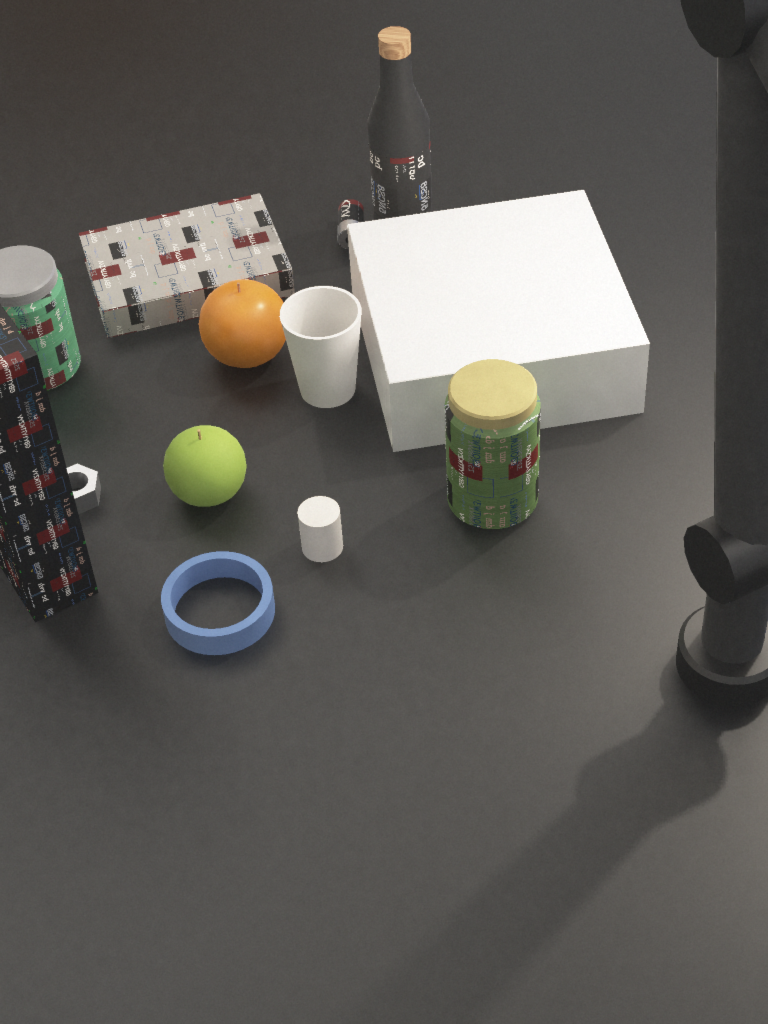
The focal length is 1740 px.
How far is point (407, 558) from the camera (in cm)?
147.4
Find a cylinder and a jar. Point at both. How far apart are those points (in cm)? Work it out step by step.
Cylinder: pixel (320, 529), depth ~ 144.5 cm
Jar: pixel (40, 310), depth ~ 156.8 cm
Difference in the image plane ~ 32.3 cm
Depth difference = 156.8 - 144.5 = 12.3 cm
Total distance = sqrt(difference in the image plane**2 + depth difference**2) = sqrt(32.3**2 + 12.3**2) = 34.6 cm
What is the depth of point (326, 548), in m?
1.46
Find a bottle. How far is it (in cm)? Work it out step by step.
Location: (398, 134)
Opposite edges: (392, 26), (403, 215)
Apparent size = sqrt((403 - 392)**2 + (215 - 26)**2) = 189 px
True size ~ 18.9 cm
Depth = focal length * true size / apparent size = 1740 * 18.9 / 189 = 174.0 cm
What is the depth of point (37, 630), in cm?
143.8
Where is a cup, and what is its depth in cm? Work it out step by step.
Location: (327, 356)
Opposite edges: (320, 286), (320, 407)
Apparent size = 407 - 286 = 121 px
True size ~ 11.1 cm
Depth = focal length * true size / apparent size = 1740 * 11.1 / 121 = 159.6 cm
